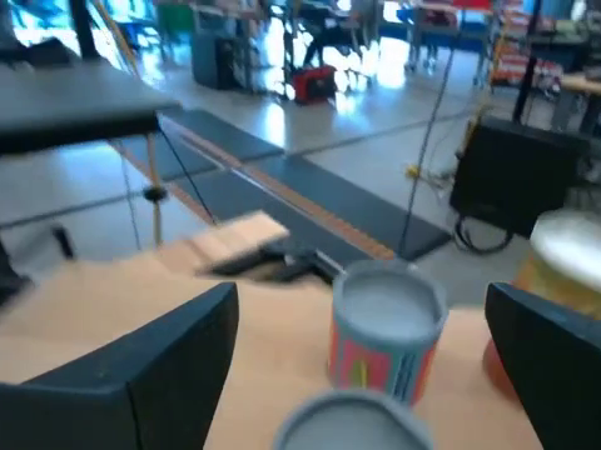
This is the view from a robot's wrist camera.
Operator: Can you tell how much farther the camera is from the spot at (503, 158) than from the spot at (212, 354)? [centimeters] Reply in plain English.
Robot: Subtracting the depth of the spot at (212, 354) from that of the spot at (503, 158) gives 201cm.
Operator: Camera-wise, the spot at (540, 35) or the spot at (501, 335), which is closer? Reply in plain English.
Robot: Between the spot at (540, 35) and the spot at (501, 335), the lens is nearest to the spot at (501, 335).
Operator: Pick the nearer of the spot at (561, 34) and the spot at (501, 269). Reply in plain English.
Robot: Looking at the spot at (561, 34) and the spot at (501, 269), the camera sits closer to the spot at (501, 269).
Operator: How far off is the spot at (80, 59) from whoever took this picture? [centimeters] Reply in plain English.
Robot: The spot at (80, 59) is at a depth of 106cm.
